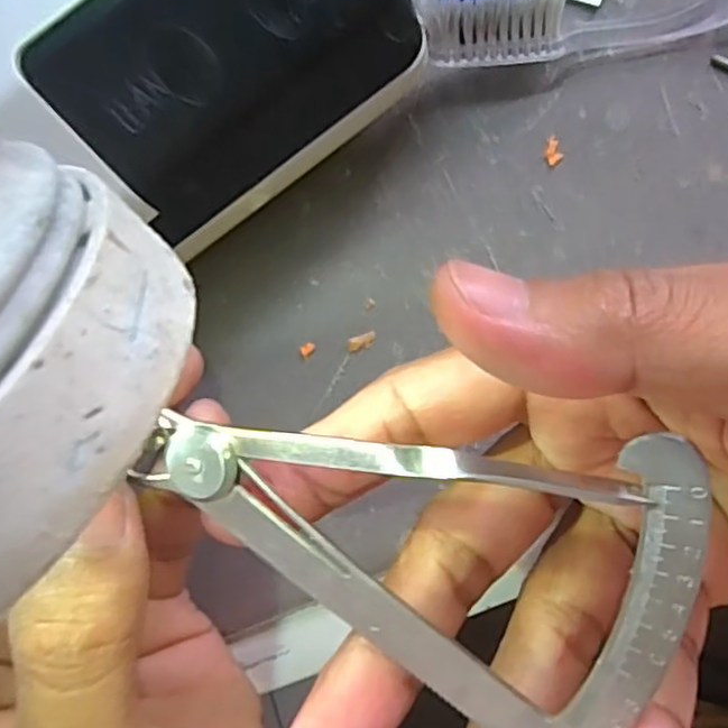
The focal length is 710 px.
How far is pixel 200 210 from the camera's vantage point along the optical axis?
0.17 metres

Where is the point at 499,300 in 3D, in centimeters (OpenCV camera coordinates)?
(1.9, -0.9, 9.6)

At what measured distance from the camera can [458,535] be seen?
127 millimetres

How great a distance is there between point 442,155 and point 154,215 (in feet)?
0.25

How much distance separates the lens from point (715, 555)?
13.1 centimetres

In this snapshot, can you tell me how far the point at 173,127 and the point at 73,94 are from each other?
0.02 m

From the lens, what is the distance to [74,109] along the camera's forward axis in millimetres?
149

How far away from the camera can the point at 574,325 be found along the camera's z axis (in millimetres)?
92

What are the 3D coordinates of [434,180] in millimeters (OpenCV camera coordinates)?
(21, -50, 193)

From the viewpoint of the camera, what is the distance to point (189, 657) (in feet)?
0.58

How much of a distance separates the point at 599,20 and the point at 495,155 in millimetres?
47

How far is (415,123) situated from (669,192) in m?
0.07

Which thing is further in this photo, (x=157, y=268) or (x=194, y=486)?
(x=194, y=486)

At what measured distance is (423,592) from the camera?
12.4 cm

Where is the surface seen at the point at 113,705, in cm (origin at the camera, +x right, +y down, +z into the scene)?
(-4.0, 5.6, 12.2)

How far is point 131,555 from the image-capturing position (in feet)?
0.42

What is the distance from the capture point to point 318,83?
0.525 feet

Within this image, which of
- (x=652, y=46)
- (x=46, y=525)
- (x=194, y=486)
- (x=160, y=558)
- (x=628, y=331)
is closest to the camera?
(x=46, y=525)

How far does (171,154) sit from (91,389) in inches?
3.99

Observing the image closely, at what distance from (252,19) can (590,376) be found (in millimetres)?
102

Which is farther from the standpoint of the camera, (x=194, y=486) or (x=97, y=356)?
(x=194, y=486)

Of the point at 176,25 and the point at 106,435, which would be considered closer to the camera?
the point at 106,435

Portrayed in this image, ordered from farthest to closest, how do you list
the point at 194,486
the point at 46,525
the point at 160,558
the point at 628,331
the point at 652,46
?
the point at 652,46 → the point at 160,558 → the point at 194,486 → the point at 628,331 → the point at 46,525
